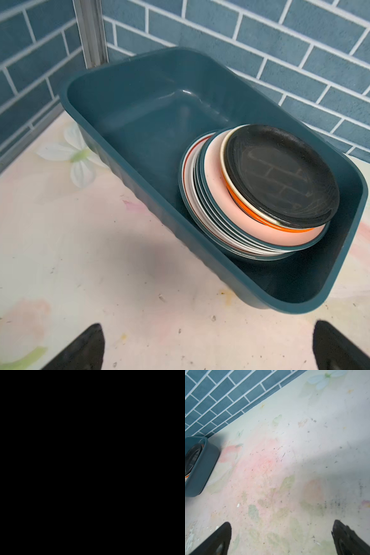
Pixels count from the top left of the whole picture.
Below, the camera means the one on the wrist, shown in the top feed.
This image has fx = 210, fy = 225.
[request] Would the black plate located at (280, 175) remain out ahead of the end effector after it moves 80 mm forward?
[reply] yes
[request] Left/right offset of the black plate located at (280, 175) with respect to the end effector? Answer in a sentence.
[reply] The side-to-side move that centers the gripper on the black plate located at (280, 175) is 9.6 cm to the right.
